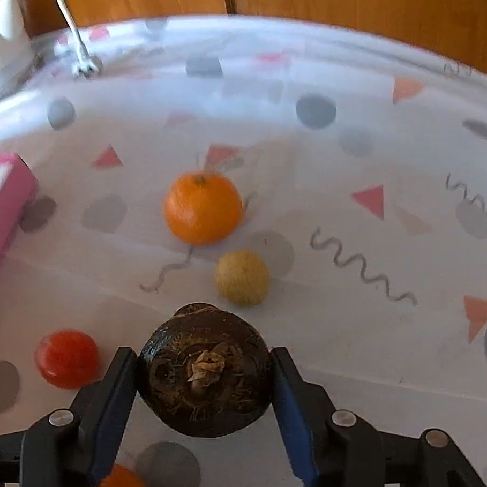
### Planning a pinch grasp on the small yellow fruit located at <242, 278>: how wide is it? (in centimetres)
2.6

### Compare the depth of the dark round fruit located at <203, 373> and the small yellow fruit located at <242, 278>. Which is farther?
small yellow fruit

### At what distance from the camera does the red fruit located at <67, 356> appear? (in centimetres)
13.9

